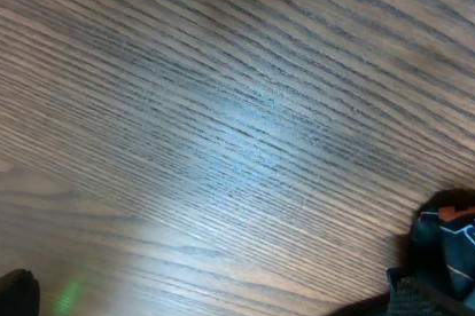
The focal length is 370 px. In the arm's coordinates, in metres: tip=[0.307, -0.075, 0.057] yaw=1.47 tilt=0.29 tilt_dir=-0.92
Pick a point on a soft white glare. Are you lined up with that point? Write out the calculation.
Soft white glare: pixel (239, 125)
Where the gripper would land: (252, 147)
Gap right in the image ≈ -0.006 m
Gap up in the image ≈ 0.009 m
Image right, in the arm's axes = (cos(yaw), sin(yaw)) = (cos(1.47), sin(1.47)) = (0.101, 0.995)
Image up, in the arm's axes = (-sin(yaw), cos(yaw)) = (-0.995, 0.101)
Move = gap right * image right + gap up * image up = -0.006 * (0.101, 0.995) + 0.009 * (-0.995, 0.101) = (-0.010, -0.005) m
New position = tip + move = (0.307, -0.075) + (-0.010, -0.005) = (0.297, -0.080) m
Distance to move = sqrt((-0.010)^2 + (-0.005)^2) = 0.011 m
Lined up (within 0.02 m)? 0.011 < 0.02, so yes
